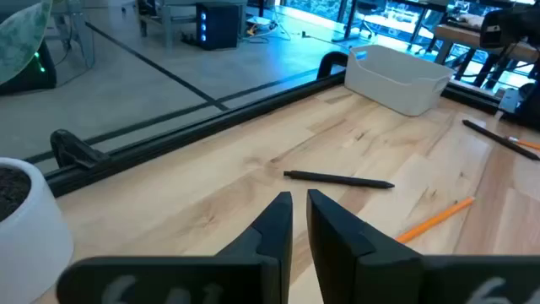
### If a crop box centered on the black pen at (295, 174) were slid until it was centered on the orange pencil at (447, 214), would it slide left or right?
right

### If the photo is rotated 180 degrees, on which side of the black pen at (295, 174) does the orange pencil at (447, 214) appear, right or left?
left

